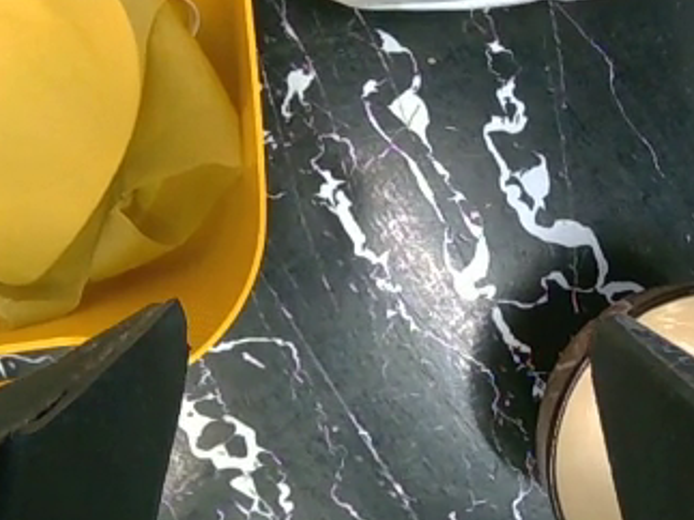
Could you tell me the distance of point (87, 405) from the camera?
0.109 m

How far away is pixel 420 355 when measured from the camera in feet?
1.198

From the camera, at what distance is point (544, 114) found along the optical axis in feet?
1.165

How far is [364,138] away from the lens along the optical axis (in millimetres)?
351

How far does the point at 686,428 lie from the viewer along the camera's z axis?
0.106m

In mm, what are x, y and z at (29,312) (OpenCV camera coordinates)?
(-114, 19, 309)

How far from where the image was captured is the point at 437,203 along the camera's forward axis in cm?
35.7

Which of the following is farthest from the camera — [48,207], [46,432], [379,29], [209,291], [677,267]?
[677,267]

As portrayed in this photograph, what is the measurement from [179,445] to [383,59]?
0.604ft

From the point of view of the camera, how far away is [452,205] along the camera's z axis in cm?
35.7

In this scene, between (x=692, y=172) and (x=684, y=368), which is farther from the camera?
(x=692, y=172)

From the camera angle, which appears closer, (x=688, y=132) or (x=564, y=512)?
(x=564, y=512)

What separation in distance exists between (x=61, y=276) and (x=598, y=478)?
22.1cm

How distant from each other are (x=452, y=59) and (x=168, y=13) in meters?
0.126

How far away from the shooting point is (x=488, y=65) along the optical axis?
1.151 ft

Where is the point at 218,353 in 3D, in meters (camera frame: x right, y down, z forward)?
(-0.054, 0.039, 0.359)

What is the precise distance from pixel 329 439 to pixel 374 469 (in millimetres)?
24

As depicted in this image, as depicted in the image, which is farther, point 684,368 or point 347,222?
point 347,222

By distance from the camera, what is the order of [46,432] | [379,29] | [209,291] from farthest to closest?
[379,29]
[209,291]
[46,432]

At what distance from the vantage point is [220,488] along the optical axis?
0.366 metres

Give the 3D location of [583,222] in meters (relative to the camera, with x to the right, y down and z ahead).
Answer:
(0.104, -0.017, 0.363)

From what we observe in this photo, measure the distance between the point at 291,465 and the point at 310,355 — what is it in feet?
0.159

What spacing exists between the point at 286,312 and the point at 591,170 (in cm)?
14.6
